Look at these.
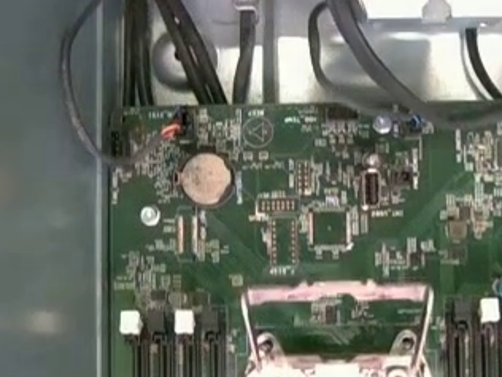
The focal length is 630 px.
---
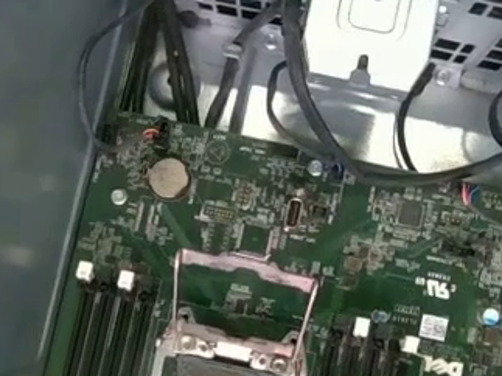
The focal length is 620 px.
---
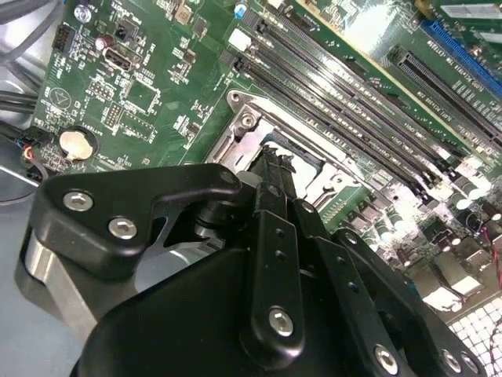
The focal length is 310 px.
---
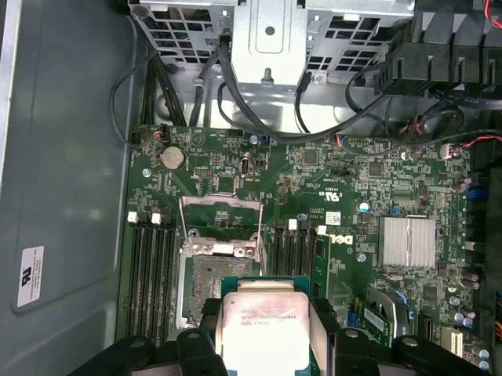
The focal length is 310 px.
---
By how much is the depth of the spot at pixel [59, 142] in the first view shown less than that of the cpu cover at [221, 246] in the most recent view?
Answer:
4 cm.
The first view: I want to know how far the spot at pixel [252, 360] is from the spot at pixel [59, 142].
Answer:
11 cm.
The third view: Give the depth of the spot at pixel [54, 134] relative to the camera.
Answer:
19 cm.
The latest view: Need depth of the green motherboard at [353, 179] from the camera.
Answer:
28 cm.
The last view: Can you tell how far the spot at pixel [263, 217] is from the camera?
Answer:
27 cm.
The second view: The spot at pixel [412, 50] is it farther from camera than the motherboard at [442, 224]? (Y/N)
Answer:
N.
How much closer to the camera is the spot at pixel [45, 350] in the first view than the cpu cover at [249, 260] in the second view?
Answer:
10 cm.
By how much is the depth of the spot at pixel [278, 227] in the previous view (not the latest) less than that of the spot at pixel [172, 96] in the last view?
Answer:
20 cm.
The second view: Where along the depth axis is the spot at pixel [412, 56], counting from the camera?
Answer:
24 cm.
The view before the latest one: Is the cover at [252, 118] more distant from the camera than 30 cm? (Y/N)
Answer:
N.
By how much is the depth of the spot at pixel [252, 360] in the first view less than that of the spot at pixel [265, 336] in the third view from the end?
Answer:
5 cm.
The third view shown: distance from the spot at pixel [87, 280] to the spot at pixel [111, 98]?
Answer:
14 cm.
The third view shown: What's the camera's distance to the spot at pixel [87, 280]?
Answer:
7 cm.
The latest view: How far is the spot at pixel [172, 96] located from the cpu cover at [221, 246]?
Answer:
15 cm.
